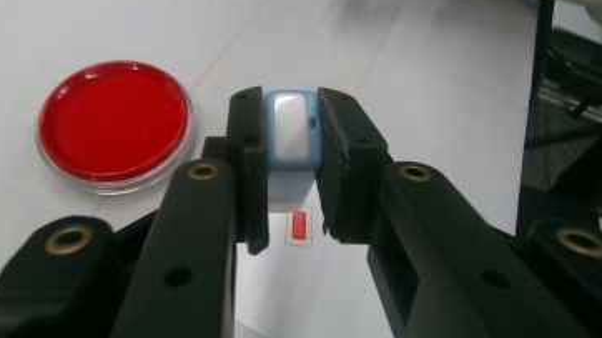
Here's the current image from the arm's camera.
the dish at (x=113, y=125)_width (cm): 7
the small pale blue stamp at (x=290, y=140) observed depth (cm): 10
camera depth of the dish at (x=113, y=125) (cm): 19
